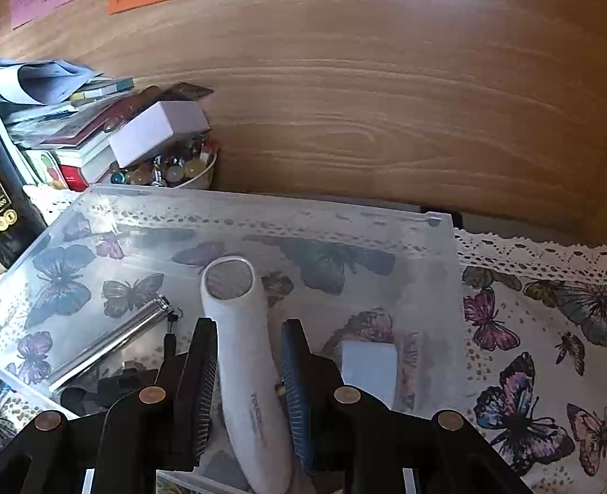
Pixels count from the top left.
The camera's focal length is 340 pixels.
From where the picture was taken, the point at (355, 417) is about 71 mm away.
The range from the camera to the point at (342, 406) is 75 mm.
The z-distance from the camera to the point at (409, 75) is 257 mm.
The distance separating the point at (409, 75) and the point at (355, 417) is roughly 273 mm.
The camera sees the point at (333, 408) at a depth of 75 mm.
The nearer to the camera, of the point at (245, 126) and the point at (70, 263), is the point at (70, 263).
